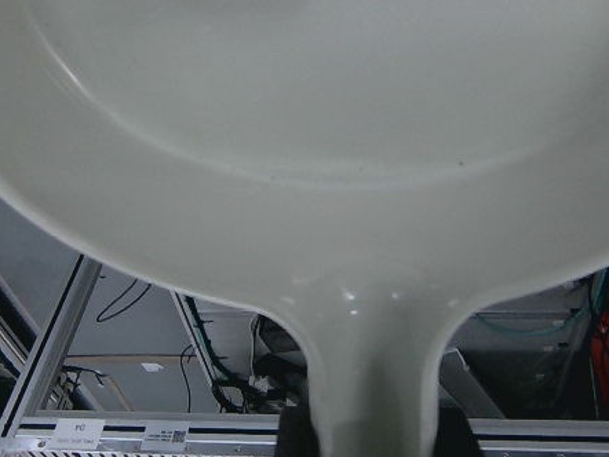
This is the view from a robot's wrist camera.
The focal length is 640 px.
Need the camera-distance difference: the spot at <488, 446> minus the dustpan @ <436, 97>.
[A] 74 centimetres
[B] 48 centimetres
[A] 74 centimetres
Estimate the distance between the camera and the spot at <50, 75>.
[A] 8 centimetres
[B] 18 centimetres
[B] 18 centimetres
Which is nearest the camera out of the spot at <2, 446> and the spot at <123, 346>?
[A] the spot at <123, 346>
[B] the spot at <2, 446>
[B] the spot at <2, 446>
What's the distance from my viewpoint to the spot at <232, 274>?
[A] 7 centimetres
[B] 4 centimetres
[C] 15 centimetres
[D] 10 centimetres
[C] 15 centimetres
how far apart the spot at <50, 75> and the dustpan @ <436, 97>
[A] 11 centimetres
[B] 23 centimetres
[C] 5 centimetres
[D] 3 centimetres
[A] 11 centimetres
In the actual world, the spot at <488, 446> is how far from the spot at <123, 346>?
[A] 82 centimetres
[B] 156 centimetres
[B] 156 centimetres
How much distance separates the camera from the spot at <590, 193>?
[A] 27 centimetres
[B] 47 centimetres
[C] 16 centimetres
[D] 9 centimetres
[C] 16 centimetres
